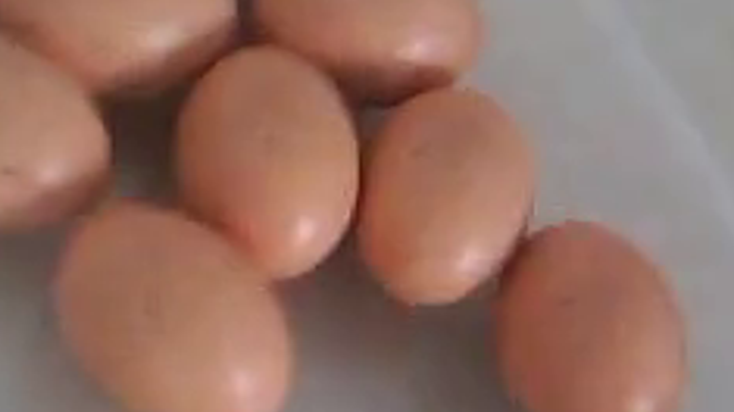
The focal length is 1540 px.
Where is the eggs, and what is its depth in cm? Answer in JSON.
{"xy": [176, 319], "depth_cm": 30.7}
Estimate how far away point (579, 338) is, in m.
0.34
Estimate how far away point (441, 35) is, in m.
0.36
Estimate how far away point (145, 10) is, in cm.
33.7
